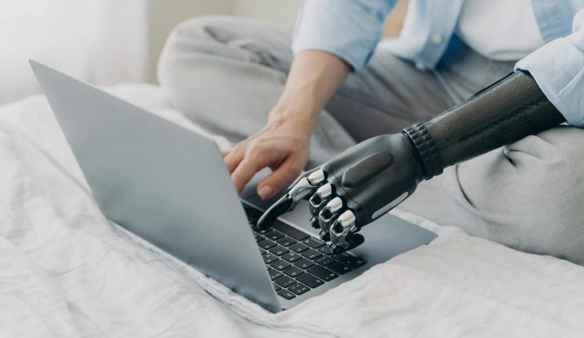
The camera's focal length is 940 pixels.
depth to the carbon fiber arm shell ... 99.0 cm
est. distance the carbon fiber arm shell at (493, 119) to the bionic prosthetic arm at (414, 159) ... 10.7 cm
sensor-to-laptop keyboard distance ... 93.3 cm
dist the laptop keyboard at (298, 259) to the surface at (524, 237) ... 23.4 cm
